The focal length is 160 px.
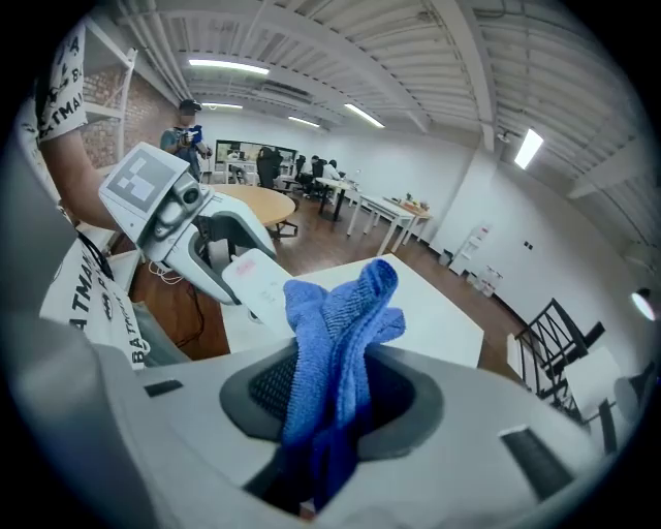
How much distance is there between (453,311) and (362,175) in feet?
16.632

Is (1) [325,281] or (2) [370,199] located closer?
(1) [325,281]

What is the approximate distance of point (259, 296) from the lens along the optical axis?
0.149 m

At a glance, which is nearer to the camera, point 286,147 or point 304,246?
point 304,246

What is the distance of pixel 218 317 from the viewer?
1080mm

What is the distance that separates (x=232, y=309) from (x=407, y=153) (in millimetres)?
4855

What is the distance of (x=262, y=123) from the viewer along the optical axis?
4.218 meters

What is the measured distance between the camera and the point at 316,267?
1.954 metres

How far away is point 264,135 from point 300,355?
6.970 meters

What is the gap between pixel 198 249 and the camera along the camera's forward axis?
147 millimetres

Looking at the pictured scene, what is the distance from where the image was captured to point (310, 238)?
8.203 ft

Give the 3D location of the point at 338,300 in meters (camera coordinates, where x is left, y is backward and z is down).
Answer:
(-0.004, -0.096, 0.024)

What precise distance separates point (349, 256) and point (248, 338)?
211.7 cm

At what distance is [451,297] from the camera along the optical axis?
2120 mm

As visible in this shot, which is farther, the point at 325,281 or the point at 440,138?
the point at 440,138

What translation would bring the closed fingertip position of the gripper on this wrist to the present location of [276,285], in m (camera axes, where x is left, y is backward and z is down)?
(0.052, -0.052, -0.028)

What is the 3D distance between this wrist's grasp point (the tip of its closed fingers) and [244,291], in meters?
0.098

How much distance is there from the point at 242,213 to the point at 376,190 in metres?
4.910

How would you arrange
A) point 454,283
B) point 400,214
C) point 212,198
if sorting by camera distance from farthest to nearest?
point 454,283
point 400,214
point 212,198

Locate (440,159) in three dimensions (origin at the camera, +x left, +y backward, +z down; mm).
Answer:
(-2598, -2872, -2455)

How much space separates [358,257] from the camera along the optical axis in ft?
7.844

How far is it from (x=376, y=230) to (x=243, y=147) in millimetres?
5618

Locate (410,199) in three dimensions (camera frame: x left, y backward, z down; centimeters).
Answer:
(-199.4, -354.8, -157.9)

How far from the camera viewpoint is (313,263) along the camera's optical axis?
1.992 metres

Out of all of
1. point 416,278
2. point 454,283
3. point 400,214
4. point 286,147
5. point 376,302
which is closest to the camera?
point 376,302

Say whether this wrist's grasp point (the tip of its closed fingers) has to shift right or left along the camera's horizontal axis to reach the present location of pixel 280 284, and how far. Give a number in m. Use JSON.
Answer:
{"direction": "left", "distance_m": 0.047}

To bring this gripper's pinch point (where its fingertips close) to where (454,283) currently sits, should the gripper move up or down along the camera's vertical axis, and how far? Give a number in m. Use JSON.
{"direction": "down", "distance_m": 0.356}
